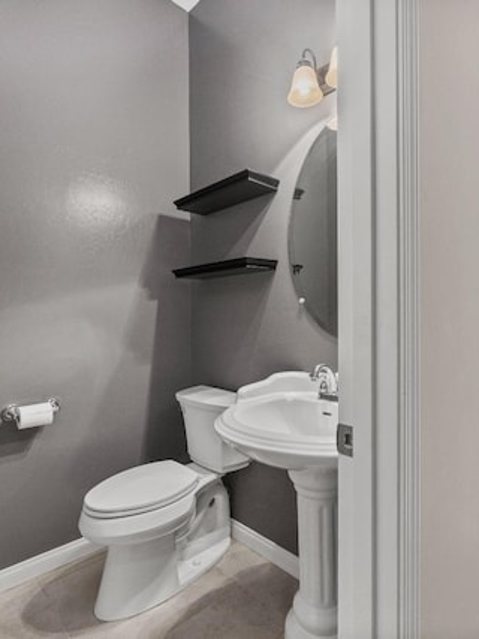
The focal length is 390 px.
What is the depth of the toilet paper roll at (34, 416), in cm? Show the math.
Edge pixels: (16, 418), (57, 410)
Real size ≈ 17.2 cm
Apparent size = sqrt((57 - 16)^2 + (418 - 410)^2) = 42 px
Depth = focal length * real size / apparent size = 390 * 17.2 / 42 = 159.7 cm
